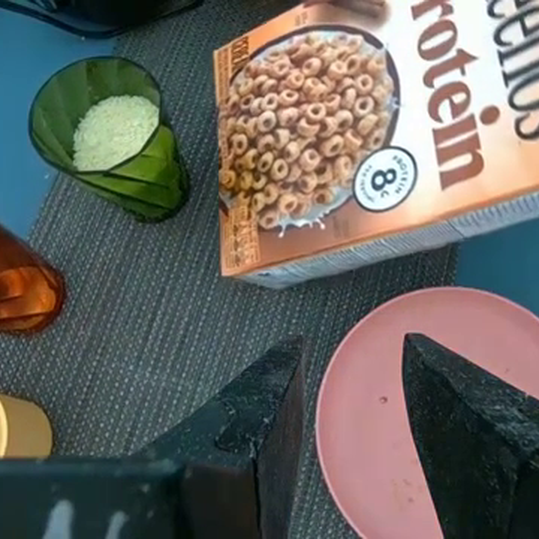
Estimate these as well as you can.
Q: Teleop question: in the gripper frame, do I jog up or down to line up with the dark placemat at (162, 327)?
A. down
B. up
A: A
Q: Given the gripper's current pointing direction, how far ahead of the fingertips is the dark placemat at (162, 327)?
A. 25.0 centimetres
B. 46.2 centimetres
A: A
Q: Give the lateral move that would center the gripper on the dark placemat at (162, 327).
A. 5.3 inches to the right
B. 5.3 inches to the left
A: B
